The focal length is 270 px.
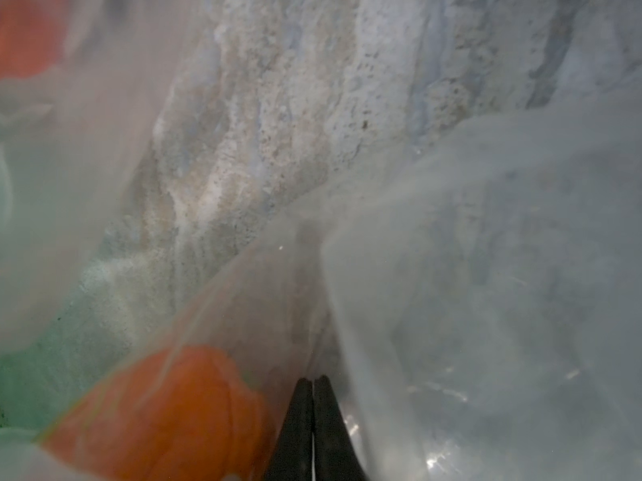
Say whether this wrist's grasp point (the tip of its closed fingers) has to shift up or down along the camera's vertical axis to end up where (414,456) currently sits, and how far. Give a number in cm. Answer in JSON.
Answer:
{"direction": "down", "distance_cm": 2.0}

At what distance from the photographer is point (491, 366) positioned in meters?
0.084

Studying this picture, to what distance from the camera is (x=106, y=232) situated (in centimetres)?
11.6

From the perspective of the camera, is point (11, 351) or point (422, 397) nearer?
point (422, 397)

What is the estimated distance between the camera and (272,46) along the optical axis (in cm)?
8.6

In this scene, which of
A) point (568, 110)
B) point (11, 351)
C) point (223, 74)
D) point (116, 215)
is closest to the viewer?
point (568, 110)

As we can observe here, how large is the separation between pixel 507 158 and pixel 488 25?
3.3cm

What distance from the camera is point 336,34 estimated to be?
8.1cm

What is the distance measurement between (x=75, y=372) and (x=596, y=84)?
22.9 centimetres

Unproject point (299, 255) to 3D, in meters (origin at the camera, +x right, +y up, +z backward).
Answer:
(-0.008, -0.005, -0.094)

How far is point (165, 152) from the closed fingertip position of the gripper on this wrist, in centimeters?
9.9

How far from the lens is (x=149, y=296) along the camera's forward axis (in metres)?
0.115

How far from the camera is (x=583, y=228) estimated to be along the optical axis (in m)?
0.074

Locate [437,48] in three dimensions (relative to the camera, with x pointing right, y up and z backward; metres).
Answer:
(0.032, 0.049, -0.076)

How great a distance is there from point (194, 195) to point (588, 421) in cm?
14.1

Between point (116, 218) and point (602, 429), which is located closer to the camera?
point (602, 429)

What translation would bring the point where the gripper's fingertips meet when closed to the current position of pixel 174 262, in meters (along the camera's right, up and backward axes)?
(-0.056, 0.041, -0.013)

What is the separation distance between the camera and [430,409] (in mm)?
91

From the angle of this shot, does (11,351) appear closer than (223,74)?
No

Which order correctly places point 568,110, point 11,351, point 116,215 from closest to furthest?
point 568,110 → point 116,215 → point 11,351

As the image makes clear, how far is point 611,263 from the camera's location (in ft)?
0.241

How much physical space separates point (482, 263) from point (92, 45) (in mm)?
160

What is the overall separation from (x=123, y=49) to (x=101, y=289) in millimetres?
97

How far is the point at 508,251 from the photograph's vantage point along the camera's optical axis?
0.079 m

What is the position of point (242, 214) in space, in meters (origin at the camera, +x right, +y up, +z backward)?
(-0.029, 0.009, -0.097)

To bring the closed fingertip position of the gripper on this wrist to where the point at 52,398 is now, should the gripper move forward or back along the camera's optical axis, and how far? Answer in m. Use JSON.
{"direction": "forward", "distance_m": 0.047}
